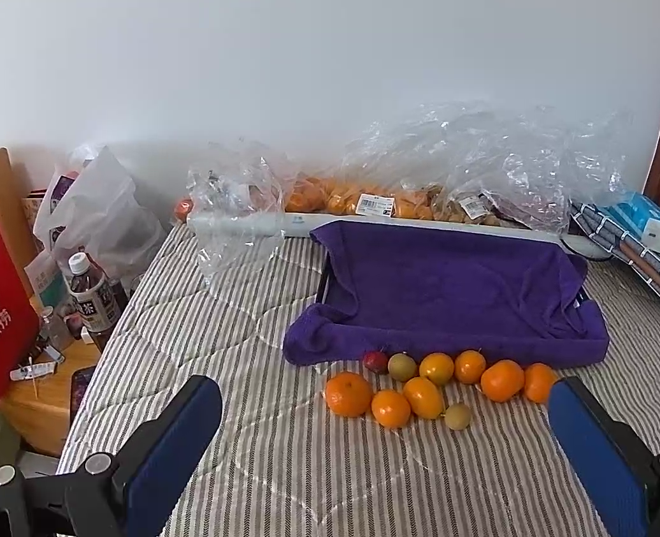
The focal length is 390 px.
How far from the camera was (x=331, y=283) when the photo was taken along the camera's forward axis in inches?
18.67

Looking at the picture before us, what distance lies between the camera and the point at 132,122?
631mm

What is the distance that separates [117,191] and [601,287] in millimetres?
774

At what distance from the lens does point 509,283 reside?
18.72 inches

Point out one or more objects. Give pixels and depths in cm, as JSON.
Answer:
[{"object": "fruits", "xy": [430, 393], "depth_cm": 32.4}, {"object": "purple towel", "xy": [450, 300], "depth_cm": 45.4}]

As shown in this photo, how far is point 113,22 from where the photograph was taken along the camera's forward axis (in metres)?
0.522

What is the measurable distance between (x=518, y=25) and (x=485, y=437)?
0.627m

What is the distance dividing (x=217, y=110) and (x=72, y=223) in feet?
1.019

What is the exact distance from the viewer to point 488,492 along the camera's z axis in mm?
264

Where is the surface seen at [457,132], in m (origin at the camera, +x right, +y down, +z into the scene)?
(0.207, -0.229, 0.601)

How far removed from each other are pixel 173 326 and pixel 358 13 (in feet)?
1.726

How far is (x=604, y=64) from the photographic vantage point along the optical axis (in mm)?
525

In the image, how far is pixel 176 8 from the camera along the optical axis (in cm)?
51.9

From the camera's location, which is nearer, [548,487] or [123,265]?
[548,487]

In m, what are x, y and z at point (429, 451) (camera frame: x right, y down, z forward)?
(0.081, 0.156, 0.300)

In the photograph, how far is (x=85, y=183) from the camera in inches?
20.18

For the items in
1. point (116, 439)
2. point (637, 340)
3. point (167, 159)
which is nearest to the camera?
point (116, 439)

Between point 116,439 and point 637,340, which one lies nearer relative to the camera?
point 116,439
